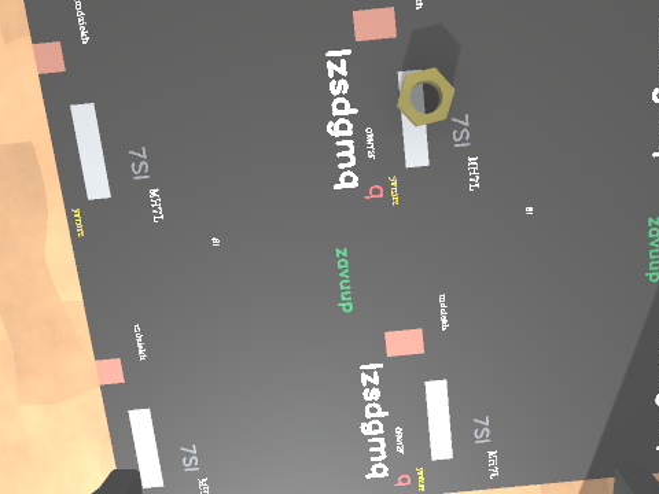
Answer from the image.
Give me the range from the camera to the nut at <437, 84>.
(A) 227 millimeters
(B) 341 millimeters
B
depth of the point at <126, 191>
(A) 781 millimeters
(B) 187 millimeters
(C) 383 millimeters
C
Estimate the distance between the camera and the point at <541, 243>.
(A) 721 millimeters
(B) 370 millimeters
(C) 1406 millimeters
(D) 189 millimeters
B
how far away is the point at <54, 104> from the nut at <437, 84>
(A) 58 millimeters
(B) 250 millimeters
(C) 120 millimeters
B
Estimate how far the point at <126, 191> lies from the point at <541, 243> in the physical scene.
(A) 198 millimeters
(B) 138 millimeters
(C) 284 millimeters
(D) 408 millimeters
C
In this picture, how far from the camera is the point at <37, 434>?
(A) 687 millimeters
(B) 421 millimeters
(C) 257 millimeters
(D) 158 millimeters
B
